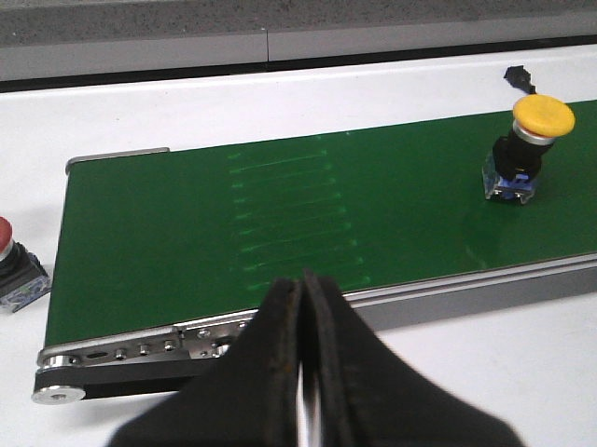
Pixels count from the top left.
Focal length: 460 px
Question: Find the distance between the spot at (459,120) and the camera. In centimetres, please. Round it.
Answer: Approximately 40 cm.

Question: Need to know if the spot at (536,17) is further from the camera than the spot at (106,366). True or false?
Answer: True.

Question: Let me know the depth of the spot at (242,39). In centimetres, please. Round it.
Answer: Approximately 51 cm.

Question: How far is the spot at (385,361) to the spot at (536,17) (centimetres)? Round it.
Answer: Approximately 61 cm.

